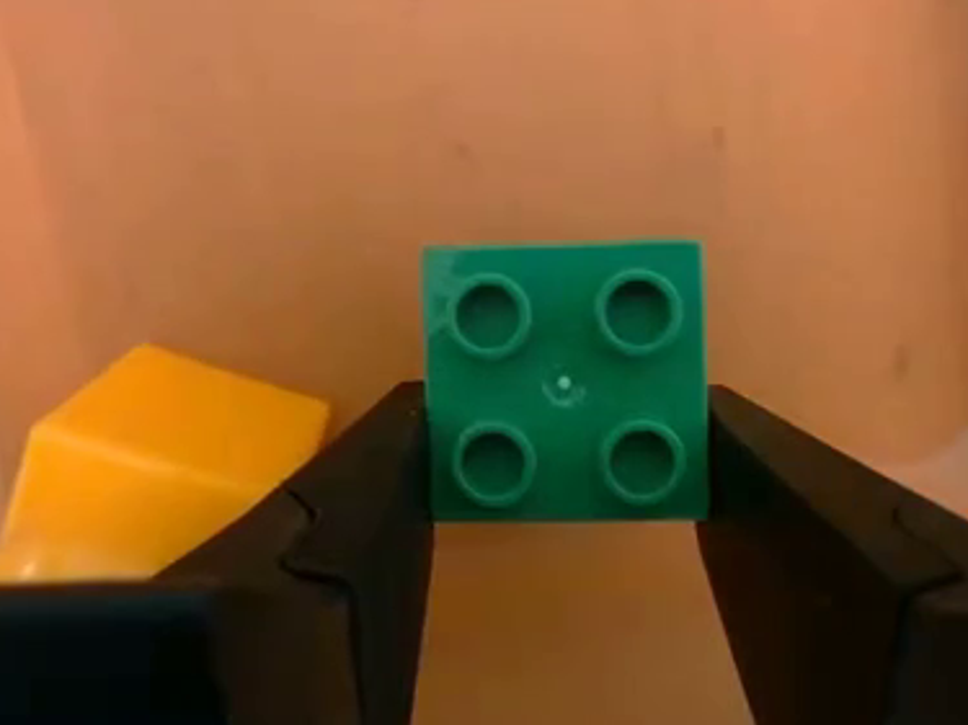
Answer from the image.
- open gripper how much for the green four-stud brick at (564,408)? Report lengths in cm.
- 3.1 centimetres
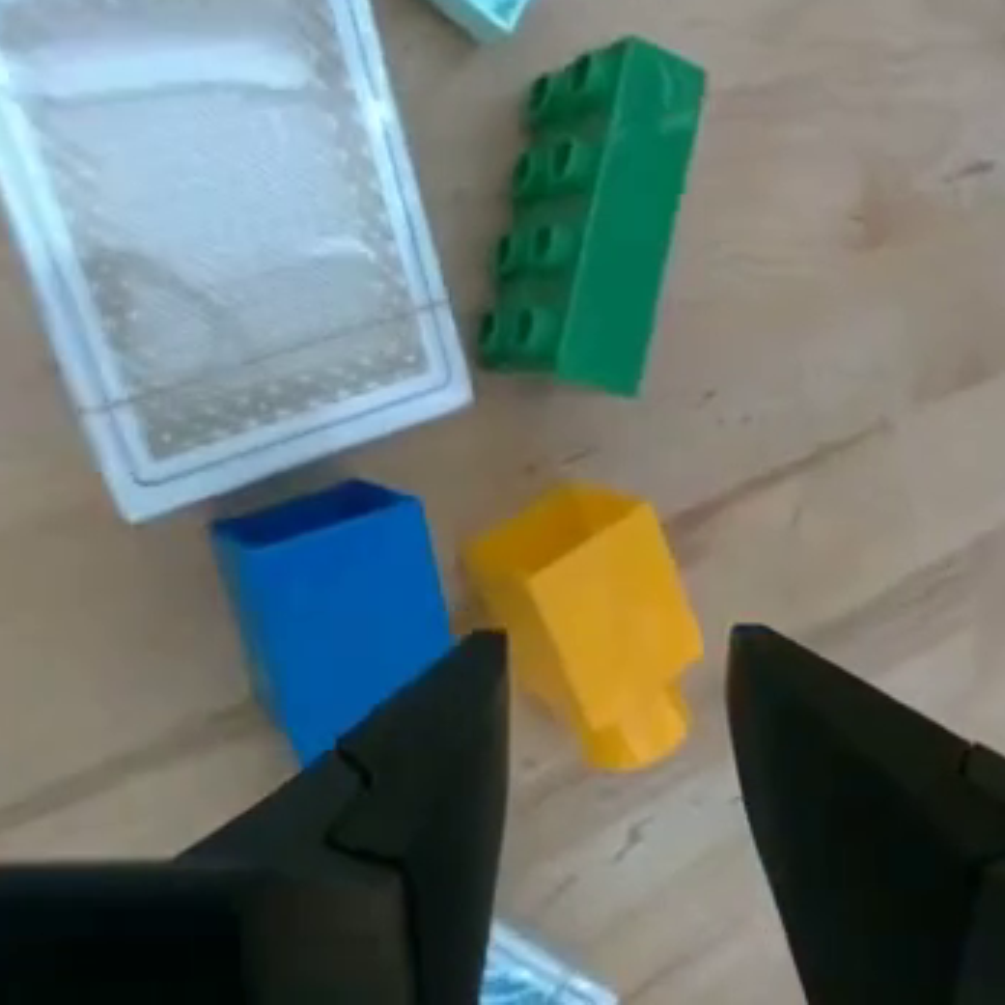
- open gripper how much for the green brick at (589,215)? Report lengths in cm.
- 3.4 centimetres
